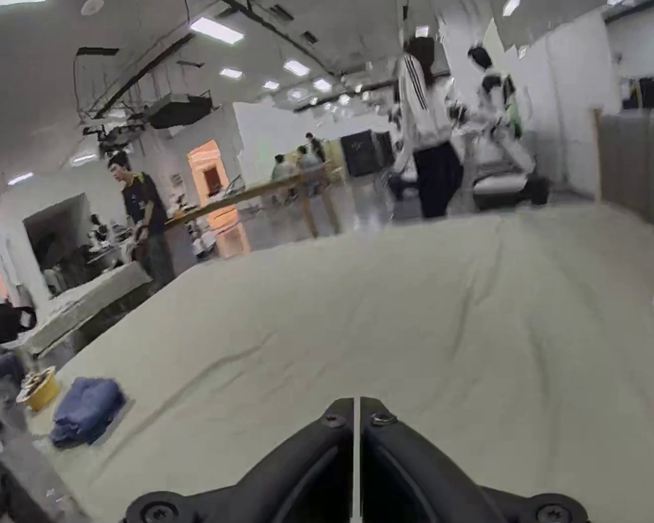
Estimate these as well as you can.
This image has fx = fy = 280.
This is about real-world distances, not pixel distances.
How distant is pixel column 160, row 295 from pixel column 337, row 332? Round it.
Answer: 1.04 m
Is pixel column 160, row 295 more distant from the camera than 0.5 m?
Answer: yes
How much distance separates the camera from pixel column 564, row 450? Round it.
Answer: 0.17 m
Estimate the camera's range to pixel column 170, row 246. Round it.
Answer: 2.62 m
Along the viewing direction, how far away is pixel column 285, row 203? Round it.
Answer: 7.22 m
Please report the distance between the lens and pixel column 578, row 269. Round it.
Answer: 0.43 m
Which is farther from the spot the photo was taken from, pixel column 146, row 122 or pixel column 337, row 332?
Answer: pixel column 146, row 122
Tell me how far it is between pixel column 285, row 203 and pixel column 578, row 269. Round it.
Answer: 7.14 m
